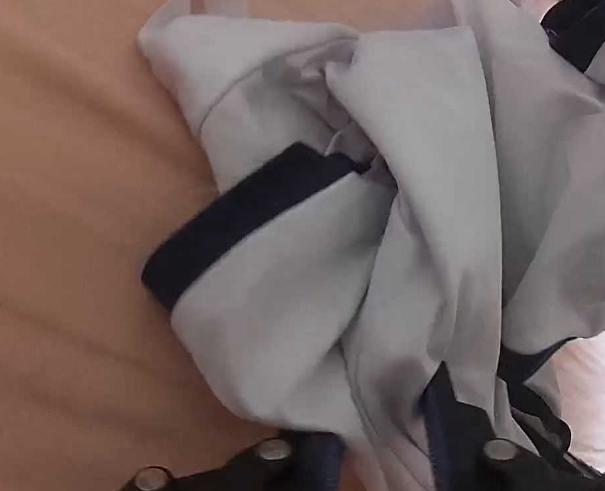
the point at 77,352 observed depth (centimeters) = 8.5
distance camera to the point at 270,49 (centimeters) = 11.4
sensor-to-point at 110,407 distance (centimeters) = 8.6
